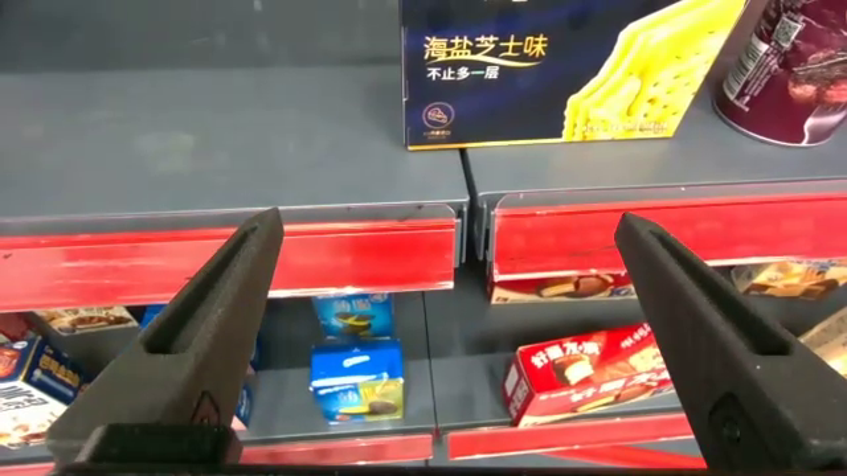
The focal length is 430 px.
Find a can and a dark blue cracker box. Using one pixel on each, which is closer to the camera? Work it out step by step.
Can: pixel (781, 98), depth: about 23.6 cm
Dark blue cracker box: pixel (357, 369), depth: about 45.1 cm
Compare the depths: 23.6 < 45.1
Answer: can
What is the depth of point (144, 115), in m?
0.263
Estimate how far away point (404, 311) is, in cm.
63.1
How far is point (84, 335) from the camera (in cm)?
59.2
